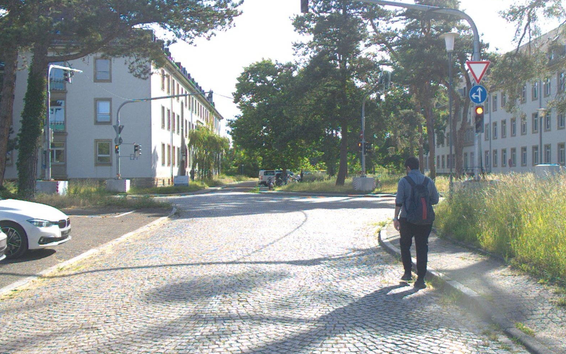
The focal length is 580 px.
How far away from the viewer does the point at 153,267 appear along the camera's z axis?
9.76 meters

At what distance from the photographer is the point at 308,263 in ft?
32.7

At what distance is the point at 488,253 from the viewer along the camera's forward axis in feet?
32.4

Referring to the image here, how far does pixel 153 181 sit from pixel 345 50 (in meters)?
20.8

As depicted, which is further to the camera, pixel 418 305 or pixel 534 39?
pixel 534 39

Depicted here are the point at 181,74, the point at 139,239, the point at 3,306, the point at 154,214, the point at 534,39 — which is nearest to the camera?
the point at 3,306

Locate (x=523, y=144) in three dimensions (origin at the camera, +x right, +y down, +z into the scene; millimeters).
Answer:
(28211, -3665, 66653)

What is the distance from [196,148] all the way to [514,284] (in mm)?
67268

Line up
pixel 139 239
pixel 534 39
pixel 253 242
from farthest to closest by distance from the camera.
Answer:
pixel 534 39, pixel 139 239, pixel 253 242

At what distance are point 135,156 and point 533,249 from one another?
37353 mm

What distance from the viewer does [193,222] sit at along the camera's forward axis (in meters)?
18.6

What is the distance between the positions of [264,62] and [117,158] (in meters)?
24.0

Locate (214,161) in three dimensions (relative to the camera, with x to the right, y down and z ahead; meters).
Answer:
(-8.23, -1.75, 70.66)

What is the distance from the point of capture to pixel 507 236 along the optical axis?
30.8 ft

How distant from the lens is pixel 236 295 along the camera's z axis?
7.42 meters

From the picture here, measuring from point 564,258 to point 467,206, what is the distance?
5441 millimetres

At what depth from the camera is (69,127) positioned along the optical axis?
169ft

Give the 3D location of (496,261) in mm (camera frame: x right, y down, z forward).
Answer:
(3421, 1289, 9119)

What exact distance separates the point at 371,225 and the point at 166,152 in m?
43.6

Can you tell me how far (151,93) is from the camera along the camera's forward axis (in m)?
51.8

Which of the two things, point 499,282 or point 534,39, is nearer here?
point 499,282

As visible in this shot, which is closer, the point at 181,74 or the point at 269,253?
the point at 269,253

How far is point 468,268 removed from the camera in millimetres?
8708
